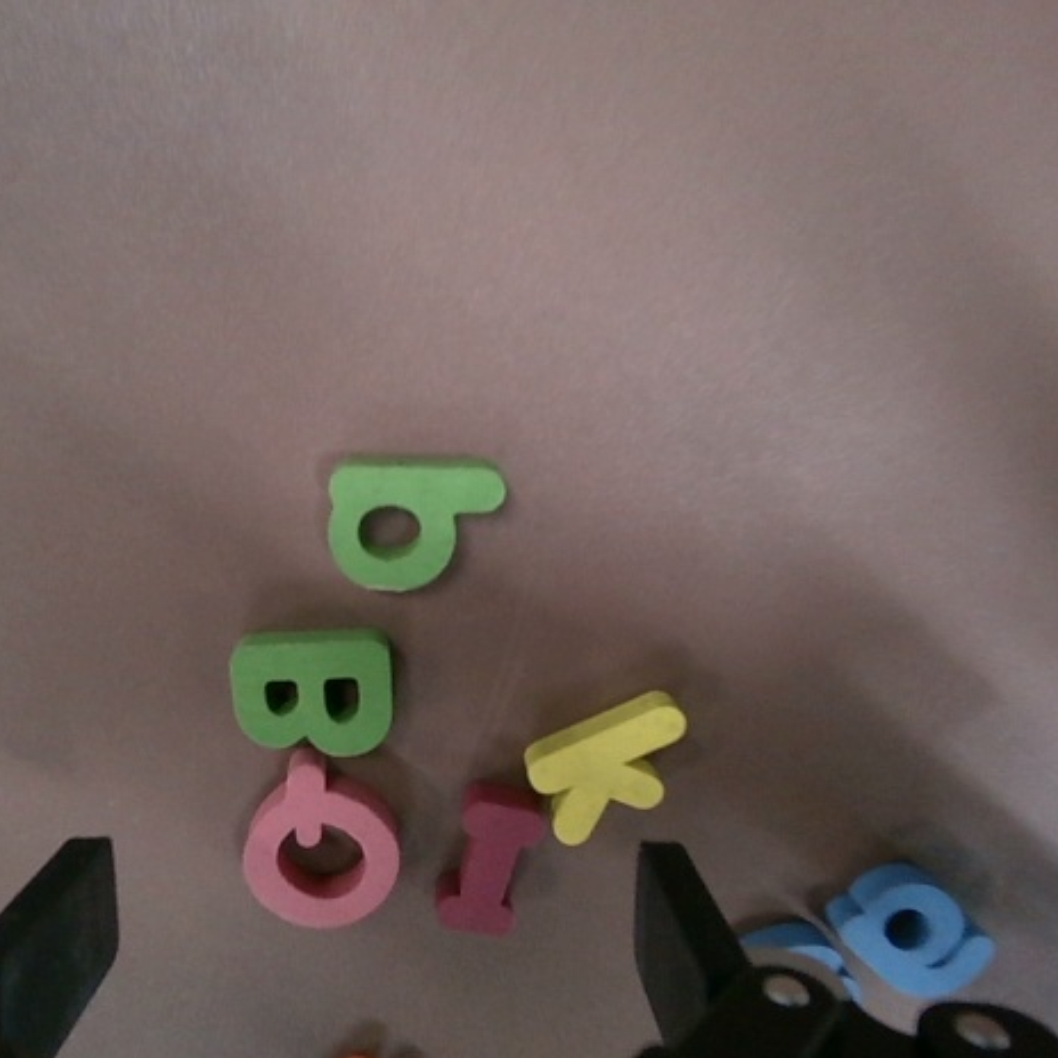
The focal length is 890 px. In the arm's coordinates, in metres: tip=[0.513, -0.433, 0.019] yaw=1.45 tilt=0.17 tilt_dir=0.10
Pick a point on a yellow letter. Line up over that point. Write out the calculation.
Yellow letter: pixel (603, 767)
Where the gripper would land: (377, 836)
Offset right in the image: about 0.046 m
Offset up in the image: about 0.015 m
Image right, in the arm's axes = (cos(yaw), sin(yaw)) = (cos(1.45), sin(1.45)) = (0.121, 0.993)
Image up, in the arm's axes = (-sin(yaw), cos(yaw)) = (-0.993, 0.121)
Move = offset right * image right + offset up * image up = 0.046 * (0.121, 0.993) + 0.015 * (-0.993, 0.121) = (-0.009, 0.047) m
Target = tip + move = (0.513, -0.433) + (-0.009, 0.047) = (0.504, -0.386) m
Distance to move = sqrt((-0.009)^2 + 0.047^2) = 0.048 m
Lined up already (within 0.02 m)? 0.048 >= 0.02, so no
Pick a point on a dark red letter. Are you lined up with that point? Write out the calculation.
Dark red letter: pixel (489, 856)
Where the gripper would land: (377, 836)
Offset right in the image: about 0.023 m
Offset up in the image: about -0.005 m
Image right, in the arm's axes = (cos(yaw), sin(yaw)) = (cos(1.45), sin(1.45)) = (0.121, 0.993)
Image up, in the arm's axes = (-sin(yaw), cos(yaw)) = (-0.993, 0.121)
Move = offset right * image right + offset up * image up = 0.023 * (0.121, 0.993) + (-0.005) * (-0.993, 0.121) = (0.008, 0.022) m
Target = tip + move = (0.513, -0.433) + (0.008, 0.022) = (0.521, -0.411) m
Distance to move = sqrt(0.008^2 + 0.022^2) = 0.023 m
Lined up (within 0.02 m)? 0.023 >= 0.02, so no
